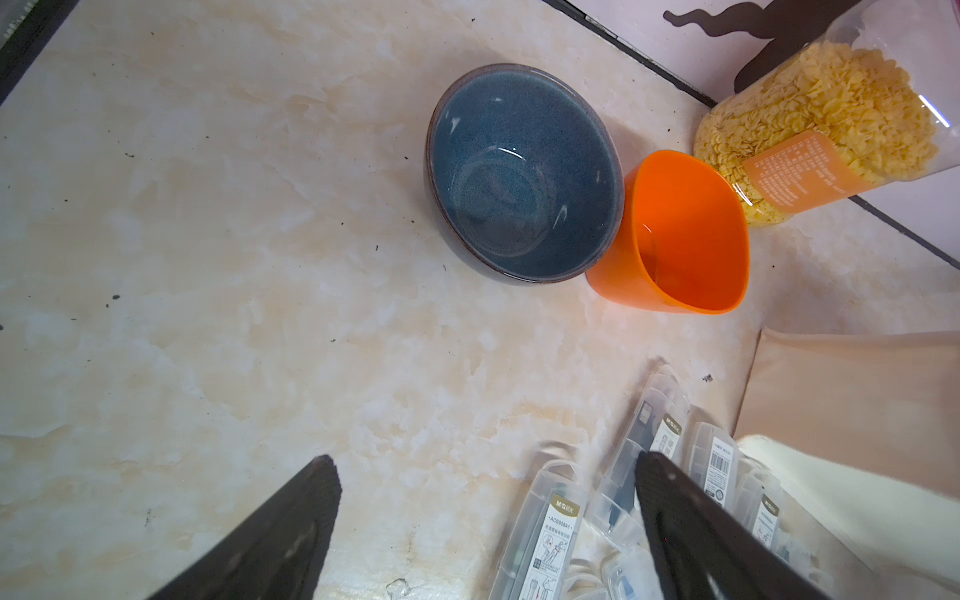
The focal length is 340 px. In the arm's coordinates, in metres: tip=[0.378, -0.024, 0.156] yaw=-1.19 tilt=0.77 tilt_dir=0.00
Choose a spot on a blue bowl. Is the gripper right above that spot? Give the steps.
Blue bowl: pixel (521, 165)
Where the gripper would land: (414, 418)
Gap right in the picture ≈ 0.076 m
Gap up in the picture ≈ 0.182 m
Picture right, in the arm's axes = (cos(yaw), sin(yaw)) = (cos(-1.19), sin(-1.19)) = (0.372, -0.928)
Picture up, in the arm's axes = (-sin(yaw), cos(yaw)) = (0.928, 0.372)
Move = gap right × picture right + gap up × picture up = 0.076 × (0.372, -0.928) + 0.182 × (0.928, 0.372) = (0.197, -0.003) m
New position = tip + move = (0.378, -0.024) + (0.197, -0.003) = (0.575, -0.027) m
Length of the move = √(0.197² + (-0.003)²) = 0.197 m
Lined up (within 0.02 m)? 0.197 ≥ 0.02, so no
